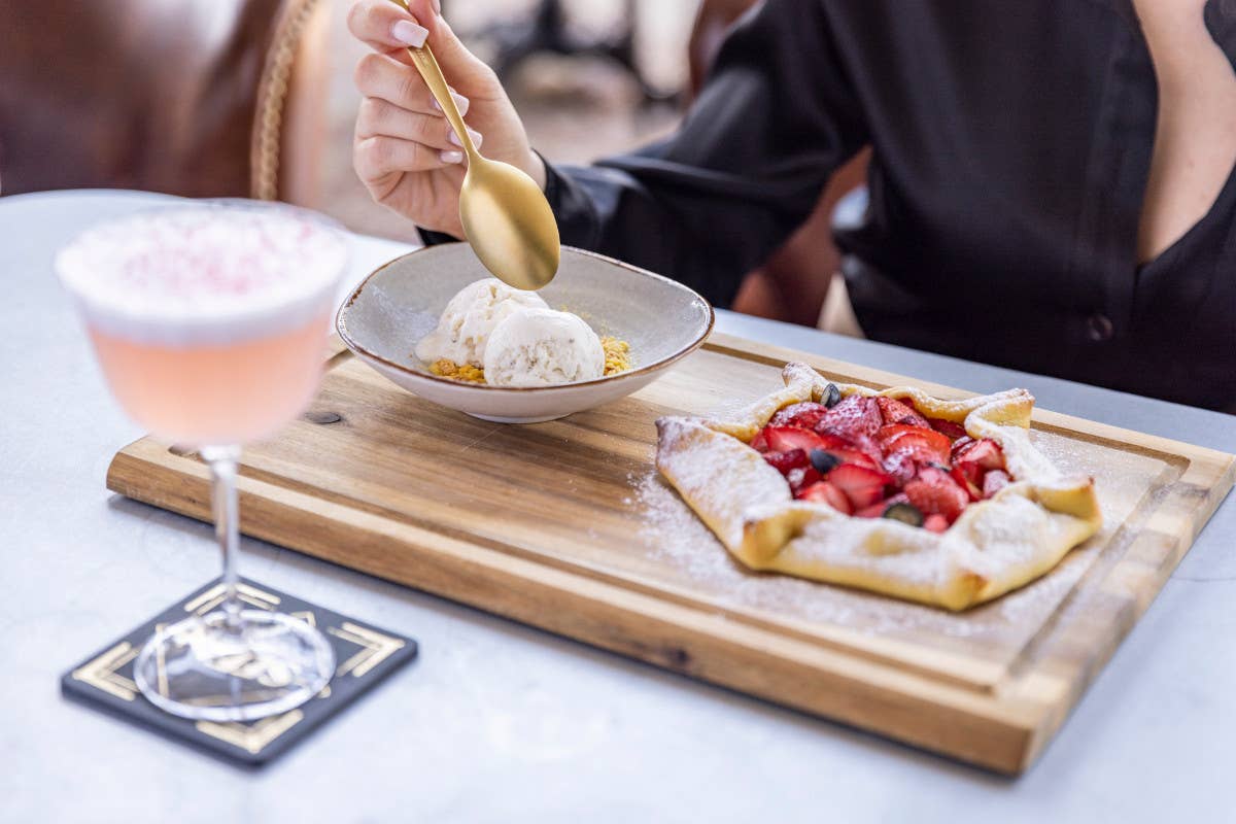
Question: Length of the black coaster near x=264, y=732 (longest side)?
(A) 0.124 metres
(B) 0.504 metres
(C) 0.250 metres
(D) 0.061 metres
Answer: A

Question: Along whichever side is longest, how long is the cocktail glass near x=215, y=393?
(A) 0.317 metres
(B) 0.171 metres
Answer: B

Question: Tell me the distance from the viewpoint to the flaky pastry crust near x=883, y=545.
(A) 0.378 metres
(B) 0.724 metres
Answer: B

Question: open gripper how much for the spoon bowl near x=509, y=224?
(A) 0.072 metres
(B) 0.041 metres
Answer: B

